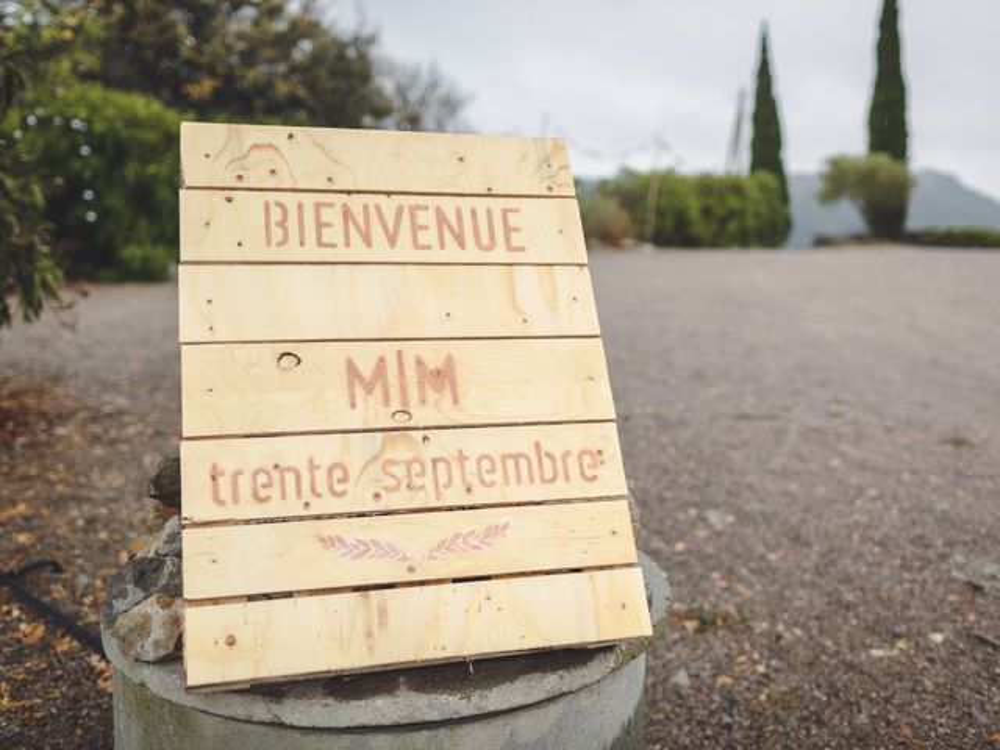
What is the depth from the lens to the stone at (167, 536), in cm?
210.7
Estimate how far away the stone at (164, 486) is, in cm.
227.7
